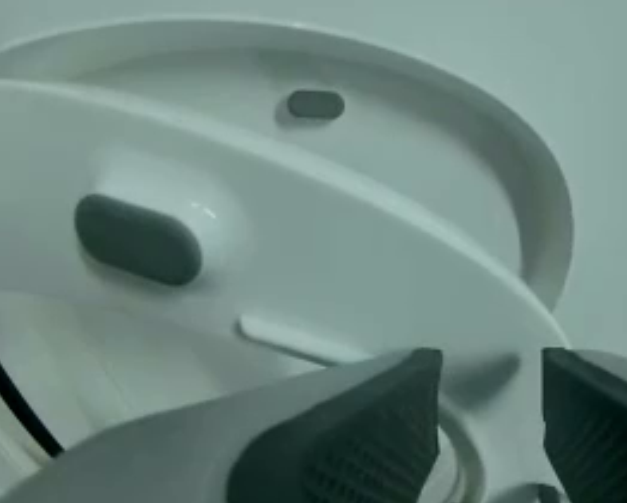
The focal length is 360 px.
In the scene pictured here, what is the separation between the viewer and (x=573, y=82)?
20.2 centimetres

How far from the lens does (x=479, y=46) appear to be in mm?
209

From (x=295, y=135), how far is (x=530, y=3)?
0.637 feet

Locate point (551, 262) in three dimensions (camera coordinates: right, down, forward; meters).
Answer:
(0.188, 0.016, 0.254)

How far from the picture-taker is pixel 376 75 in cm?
20.8

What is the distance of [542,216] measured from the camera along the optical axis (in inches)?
9.40

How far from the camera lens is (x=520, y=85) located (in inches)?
8.32

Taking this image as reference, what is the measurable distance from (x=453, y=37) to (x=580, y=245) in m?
0.200

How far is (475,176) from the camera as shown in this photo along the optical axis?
0.233 m

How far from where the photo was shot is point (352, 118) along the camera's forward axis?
0.734 ft

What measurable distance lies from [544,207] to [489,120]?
0.085 metres

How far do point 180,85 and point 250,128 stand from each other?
2.00 inches

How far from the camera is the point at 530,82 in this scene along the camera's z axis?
209 mm

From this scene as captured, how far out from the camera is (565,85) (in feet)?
0.669

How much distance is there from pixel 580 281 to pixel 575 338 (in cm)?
6.3

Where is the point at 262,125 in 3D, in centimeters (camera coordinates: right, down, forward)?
(-3.5, -7.6, 23.3)

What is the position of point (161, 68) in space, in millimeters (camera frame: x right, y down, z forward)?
(-100, -104, 221)
